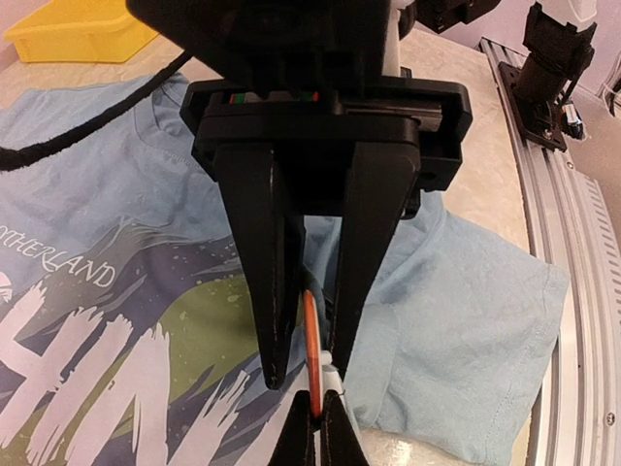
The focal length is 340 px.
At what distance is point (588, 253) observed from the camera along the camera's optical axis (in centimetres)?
24.8

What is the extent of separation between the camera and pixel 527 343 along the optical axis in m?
0.194

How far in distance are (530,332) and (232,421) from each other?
20.0cm

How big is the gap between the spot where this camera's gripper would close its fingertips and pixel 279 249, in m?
0.048

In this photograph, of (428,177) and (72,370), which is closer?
(428,177)

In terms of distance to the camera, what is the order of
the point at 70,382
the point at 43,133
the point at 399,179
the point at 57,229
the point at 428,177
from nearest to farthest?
the point at 399,179, the point at 428,177, the point at 70,382, the point at 57,229, the point at 43,133

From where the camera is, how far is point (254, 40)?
5.0cm

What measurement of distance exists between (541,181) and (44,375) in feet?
1.458

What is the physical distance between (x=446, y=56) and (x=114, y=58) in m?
0.446

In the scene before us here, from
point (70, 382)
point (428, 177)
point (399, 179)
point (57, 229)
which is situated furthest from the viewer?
point (57, 229)

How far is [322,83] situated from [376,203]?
39 millimetres

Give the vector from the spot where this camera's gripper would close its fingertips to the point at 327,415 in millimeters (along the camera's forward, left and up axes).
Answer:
(-17, -3, 6)

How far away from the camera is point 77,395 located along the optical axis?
0.484 ft

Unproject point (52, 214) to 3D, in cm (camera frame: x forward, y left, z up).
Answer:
(20.9, 19.6, 1.5)

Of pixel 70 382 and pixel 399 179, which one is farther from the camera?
pixel 70 382

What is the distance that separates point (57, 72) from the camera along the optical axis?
323 millimetres

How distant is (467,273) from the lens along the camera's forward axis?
8.65 inches

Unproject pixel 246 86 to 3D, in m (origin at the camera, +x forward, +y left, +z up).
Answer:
(0.071, 0.014, 0.033)

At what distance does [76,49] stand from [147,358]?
38.6cm

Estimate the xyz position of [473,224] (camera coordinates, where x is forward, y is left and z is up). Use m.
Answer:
(0.245, -0.124, 0.007)

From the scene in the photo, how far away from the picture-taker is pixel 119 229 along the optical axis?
0.209 m

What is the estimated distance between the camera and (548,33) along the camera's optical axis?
28.2 cm

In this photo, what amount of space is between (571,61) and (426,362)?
0.378m

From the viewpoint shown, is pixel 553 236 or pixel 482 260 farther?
pixel 553 236

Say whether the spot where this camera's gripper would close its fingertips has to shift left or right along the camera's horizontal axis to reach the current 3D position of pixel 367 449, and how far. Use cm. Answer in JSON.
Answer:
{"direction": "right", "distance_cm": 2.9}

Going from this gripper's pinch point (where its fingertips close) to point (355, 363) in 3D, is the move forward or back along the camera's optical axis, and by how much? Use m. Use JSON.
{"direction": "forward", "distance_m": 0.083}

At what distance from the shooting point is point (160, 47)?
14.12 inches
